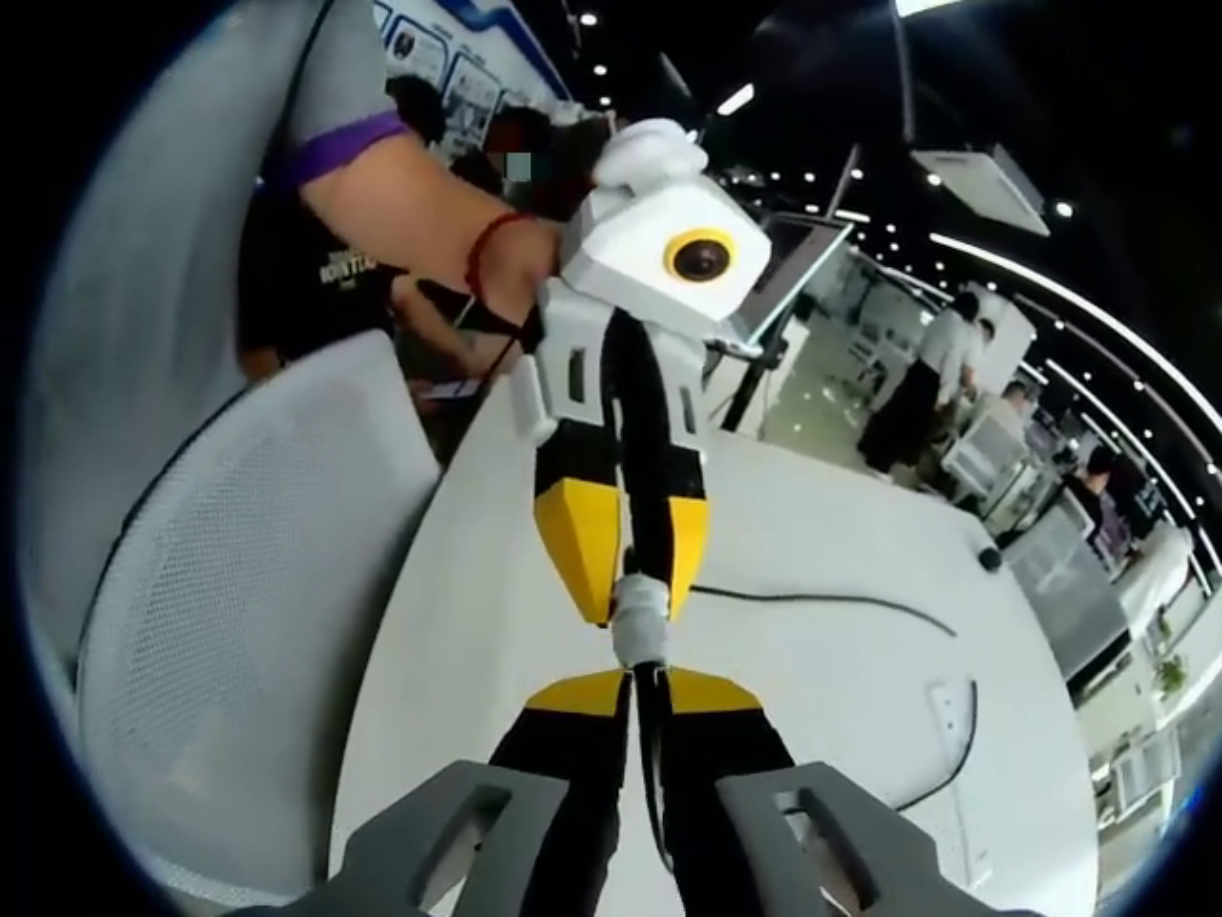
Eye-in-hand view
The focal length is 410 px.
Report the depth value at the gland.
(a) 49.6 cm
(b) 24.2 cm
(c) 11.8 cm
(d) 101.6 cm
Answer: (c)
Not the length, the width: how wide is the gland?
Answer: 1.8 cm.
